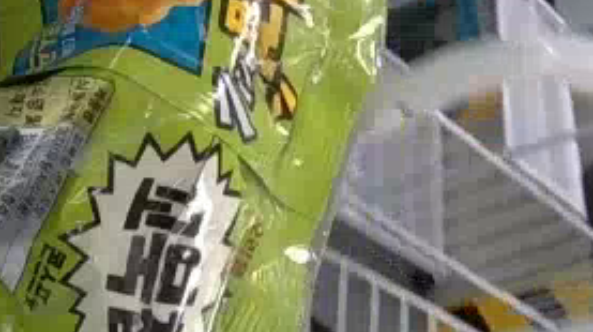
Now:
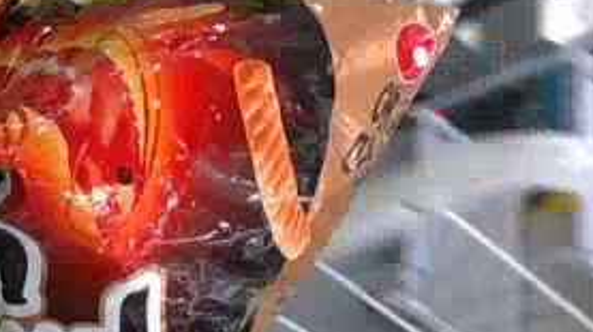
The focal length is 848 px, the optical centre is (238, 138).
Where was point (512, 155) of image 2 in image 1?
[498, 55]
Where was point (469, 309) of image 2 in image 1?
[401, 215]
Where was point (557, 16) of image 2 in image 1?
out of view
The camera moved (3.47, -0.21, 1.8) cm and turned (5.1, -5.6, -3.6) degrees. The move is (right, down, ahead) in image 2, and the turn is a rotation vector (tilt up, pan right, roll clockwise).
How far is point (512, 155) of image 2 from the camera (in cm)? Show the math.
Same point in image 1: (498, 55)
Lens distortion: small
Corrected for the turn = (498, 55) rotated by (-5.1, 5.6, 3.6) degrees = (593, 149)
Shift in x = 593 - 512 = 81 px
Pixels from centre = 593 - 238 = 355 px
Depth = (focal length × move right - pixels from centre × move ahead) / shift = (848 × 3.47 - 355 × 1.8) / 81 = (2942.56 - 639) / 81 = 2303.56 / 81 = 28.4 cm
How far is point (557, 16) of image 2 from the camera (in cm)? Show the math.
Same point in image 1: out of view, so can't triangulate
Estimated depth ≈ 291.3 cm
